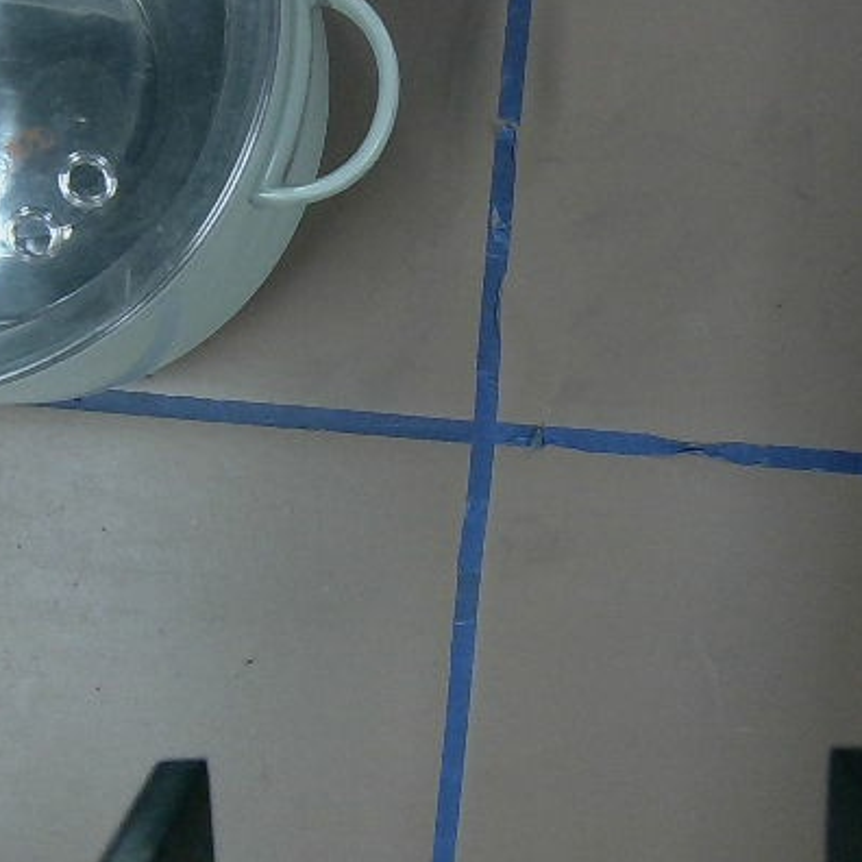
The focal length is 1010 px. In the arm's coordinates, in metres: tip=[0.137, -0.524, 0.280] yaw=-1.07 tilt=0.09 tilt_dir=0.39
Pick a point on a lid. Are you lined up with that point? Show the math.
Lid: pixel (5, 83)
Spot straight below the gripper: (462, 543)
Offset right in the picture ≈ -0.153 m
Offset up in the picture ≈ 0.172 m
Picture right, in the arm's axes = (cos(yaw), sin(yaw)) = (cos(-1.07), sin(-1.07)) = (0.480, -0.877)
Picture up, in the arm's axes = (-sin(yaw), cos(yaw)) = (0.877, 0.480)
Move = offset right * picture right + offset up * picture up = -0.153 * (0.480, -0.877) + 0.172 * (0.877, 0.480) = (0.077, 0.217) m
New position = tip + move = (0.137, -0.524) + (0.077, 0.217) = (0.214, -0.307) m
Length of the move = sqrt(0.077^2 + 0.217^2) = 0.230 m
Lined up (within 0.02 m)? 0.230 >= 0.02, so no
